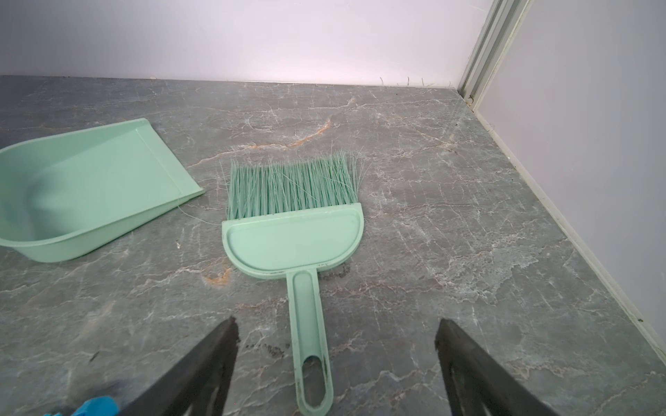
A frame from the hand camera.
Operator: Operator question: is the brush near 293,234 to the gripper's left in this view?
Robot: Yes
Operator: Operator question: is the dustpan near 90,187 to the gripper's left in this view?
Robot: Yes
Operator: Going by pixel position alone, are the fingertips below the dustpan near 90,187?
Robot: Yes
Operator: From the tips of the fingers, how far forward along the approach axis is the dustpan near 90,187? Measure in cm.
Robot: Around 14.5 cm
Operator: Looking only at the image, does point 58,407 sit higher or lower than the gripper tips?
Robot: Lower
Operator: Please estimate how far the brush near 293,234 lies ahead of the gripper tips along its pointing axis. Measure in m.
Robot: Around 0.104 m
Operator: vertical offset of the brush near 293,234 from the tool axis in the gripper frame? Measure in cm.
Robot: 2.6 cm down
